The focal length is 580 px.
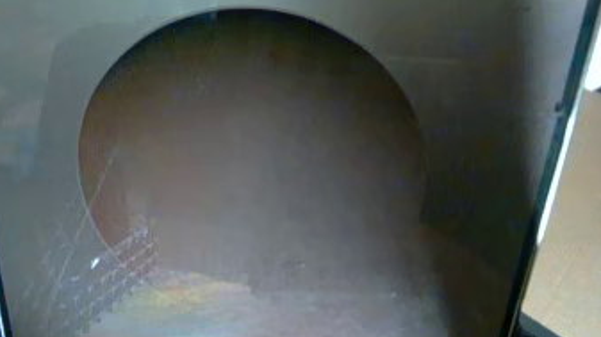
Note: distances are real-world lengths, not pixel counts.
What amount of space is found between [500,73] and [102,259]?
2.45 inches

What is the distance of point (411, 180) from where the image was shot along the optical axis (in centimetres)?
8.4

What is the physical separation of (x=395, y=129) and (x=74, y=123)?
0.145 ft

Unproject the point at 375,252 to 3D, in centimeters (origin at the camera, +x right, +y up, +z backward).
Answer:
(1.1, -1.2, -8.8)

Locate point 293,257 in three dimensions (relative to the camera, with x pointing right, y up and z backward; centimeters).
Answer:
(-0.1, -1.3, -8.8)

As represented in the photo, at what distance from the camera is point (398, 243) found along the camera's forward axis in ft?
0.289

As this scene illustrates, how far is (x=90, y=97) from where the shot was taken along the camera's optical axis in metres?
0.076

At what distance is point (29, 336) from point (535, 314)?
84.9 centimetres

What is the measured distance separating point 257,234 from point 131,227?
0.73 inches

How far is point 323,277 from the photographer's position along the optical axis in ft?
0.294

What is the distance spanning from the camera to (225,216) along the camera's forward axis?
0.279 ft

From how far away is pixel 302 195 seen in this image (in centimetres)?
8.4

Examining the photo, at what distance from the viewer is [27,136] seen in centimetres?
7.7

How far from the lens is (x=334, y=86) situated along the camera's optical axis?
78 mm

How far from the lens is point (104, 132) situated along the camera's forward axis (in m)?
0.078

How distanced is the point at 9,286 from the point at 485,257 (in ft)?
0.237

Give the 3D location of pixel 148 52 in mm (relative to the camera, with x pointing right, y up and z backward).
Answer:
(-20, 15, -74)
